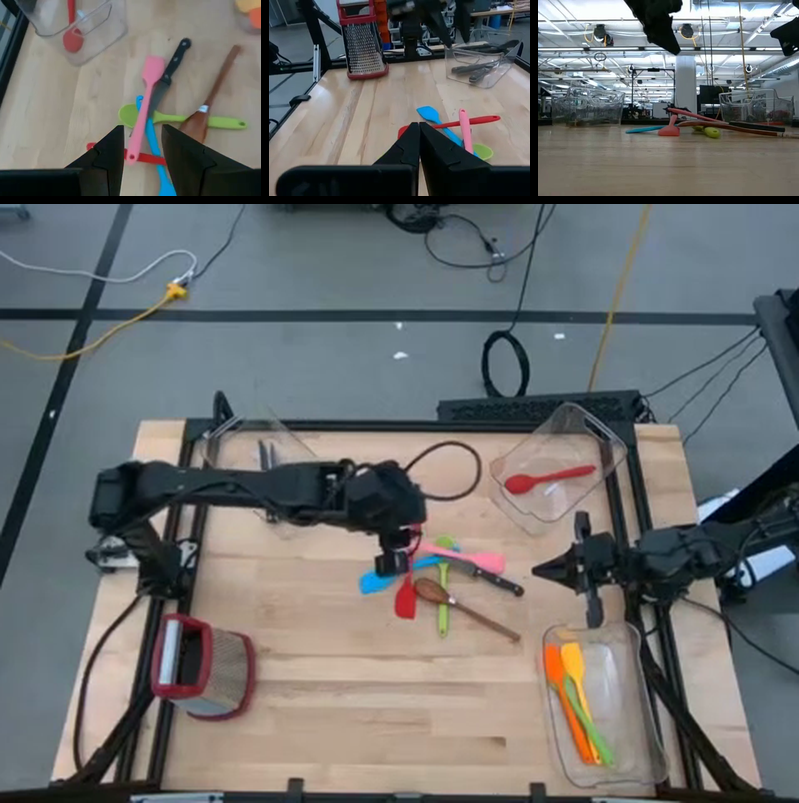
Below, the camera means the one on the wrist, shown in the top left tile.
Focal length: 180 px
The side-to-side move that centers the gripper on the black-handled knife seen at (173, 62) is seven centimetres right.
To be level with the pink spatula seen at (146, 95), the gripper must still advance eighteen centimetres.
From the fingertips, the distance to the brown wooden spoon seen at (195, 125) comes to eighteen centimetres.
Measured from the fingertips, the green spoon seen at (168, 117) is eighteen centimetres away.
